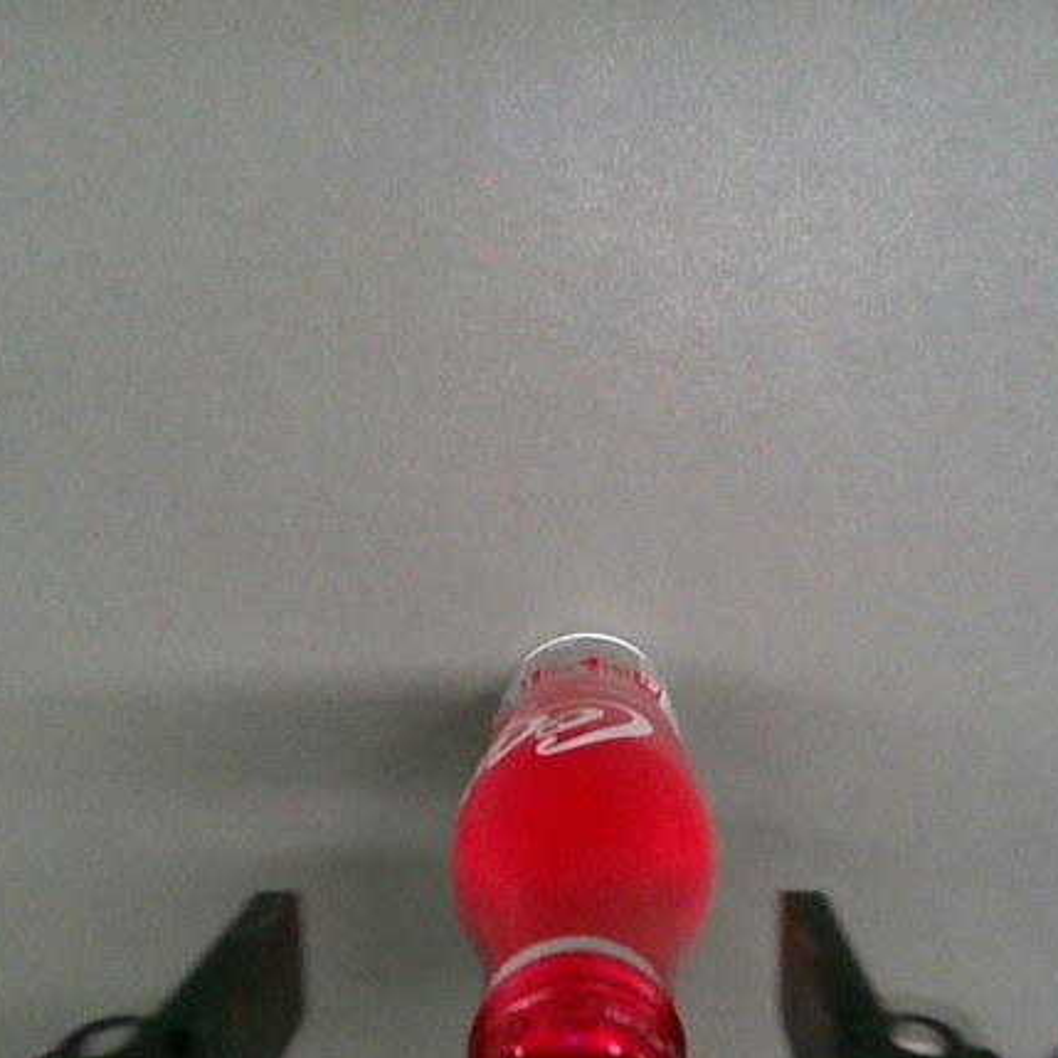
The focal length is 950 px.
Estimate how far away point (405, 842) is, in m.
0.29
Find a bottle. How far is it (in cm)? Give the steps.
Pixel: (585, 837)
Edge pixels: (457, 908), (706, 908)
Span in the image = 706 − 457 = 249 px
True span ≈ 4.1 cm
Depth = focal length × true span ÷ span in the image = 950 × 4.1 ÷ 249 = 15.6 cm
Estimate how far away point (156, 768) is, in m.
0.28
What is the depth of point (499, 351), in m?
0.27
